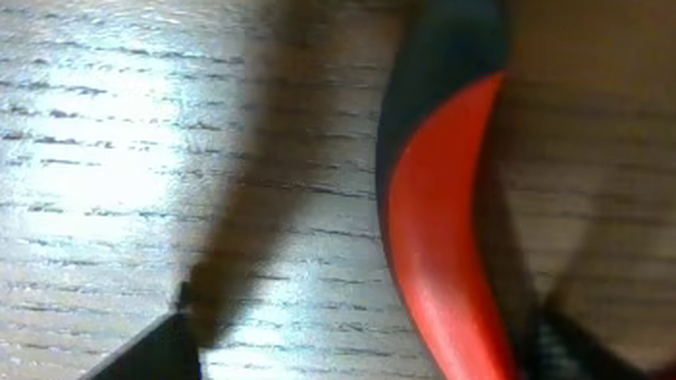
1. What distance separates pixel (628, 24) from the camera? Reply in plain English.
The z-distance from the camera to pixel (628, 24) is 71 mm.
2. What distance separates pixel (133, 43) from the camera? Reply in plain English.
The z-distance from the camera to pixel (133, 43) is 78 mm.
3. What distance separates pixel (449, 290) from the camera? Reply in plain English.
The z-distance from the camera to pixel (449, 290) is 80 mm.
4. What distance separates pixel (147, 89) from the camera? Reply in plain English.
The z-distance from the camera to pixel (147, 89) is 81 mm.
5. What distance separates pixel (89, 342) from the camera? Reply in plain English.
The z-distance from the camera to pixel (89, 342) is 106 mm.
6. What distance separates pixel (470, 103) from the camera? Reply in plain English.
The z-distance from the camera to pixel (470, 103) is 70 mm.
